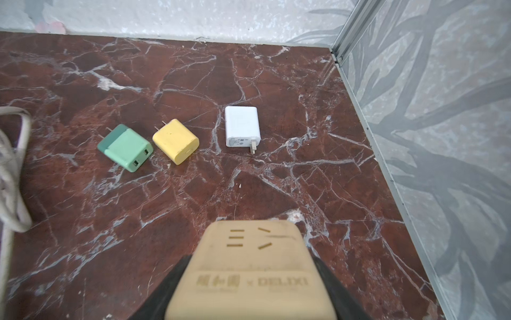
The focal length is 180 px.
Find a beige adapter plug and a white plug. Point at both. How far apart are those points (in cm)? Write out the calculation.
Beige adapter plug: at (251, 276), depth: about 6.7 cm
White plug: at (242, 121), depth: about 26.5 cm
Gap in the image plane: about 9.5 cm
Depth gap = 26.5 - 6.7 = 19.8 cm
Distance = sqrt(gap in the image plane^2 + depth gap^2) = sqrt(9.5^2 + 19.8^2) = 22.0 cm
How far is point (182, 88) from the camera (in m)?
0.30
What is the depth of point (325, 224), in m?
0.26
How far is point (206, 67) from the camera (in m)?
0.33
